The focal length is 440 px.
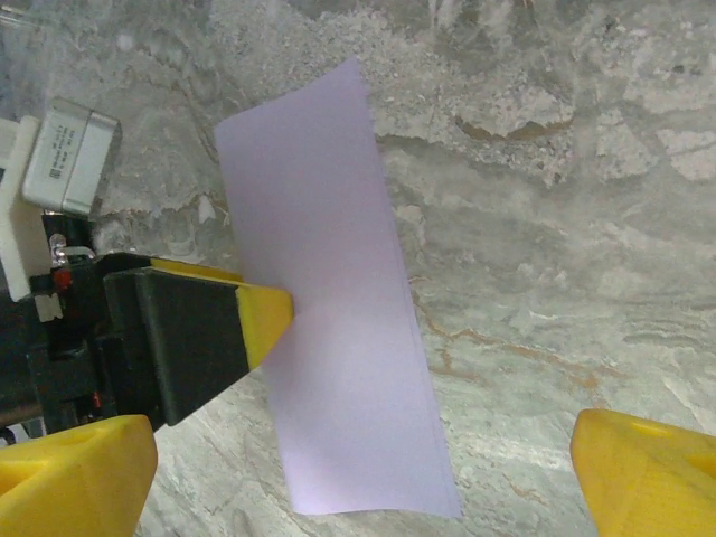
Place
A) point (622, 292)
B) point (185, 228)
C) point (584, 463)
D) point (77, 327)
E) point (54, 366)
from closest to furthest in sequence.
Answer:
point (584, 463), point (622, 292), point (54, 366), point (77, 327), point (185, 228)

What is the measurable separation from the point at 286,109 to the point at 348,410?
6.00 inches

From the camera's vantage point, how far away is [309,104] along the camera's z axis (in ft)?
0.682

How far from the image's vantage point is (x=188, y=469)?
350 mm

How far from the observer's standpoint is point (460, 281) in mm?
162

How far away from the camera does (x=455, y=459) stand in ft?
0.563

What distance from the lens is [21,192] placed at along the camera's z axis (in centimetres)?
16.2

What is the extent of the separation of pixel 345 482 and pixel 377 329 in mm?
86

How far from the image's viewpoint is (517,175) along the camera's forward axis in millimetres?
143

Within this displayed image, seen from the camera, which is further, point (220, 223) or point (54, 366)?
point (220, 223)

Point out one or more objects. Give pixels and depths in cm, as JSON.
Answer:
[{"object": "sheet", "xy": [336, 336], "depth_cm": 21.1}]

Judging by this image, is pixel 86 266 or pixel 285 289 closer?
pixel 86 266

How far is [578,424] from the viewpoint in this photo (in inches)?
3.63

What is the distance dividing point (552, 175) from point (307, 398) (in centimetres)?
16.3

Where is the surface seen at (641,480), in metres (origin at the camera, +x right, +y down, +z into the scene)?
(0.048, 0.036, 0.073)

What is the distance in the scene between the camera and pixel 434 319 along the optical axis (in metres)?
0.172

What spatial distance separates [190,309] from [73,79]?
42.5 centimetres

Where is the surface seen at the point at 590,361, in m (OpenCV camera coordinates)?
(0.071, 0.029, 0.134)
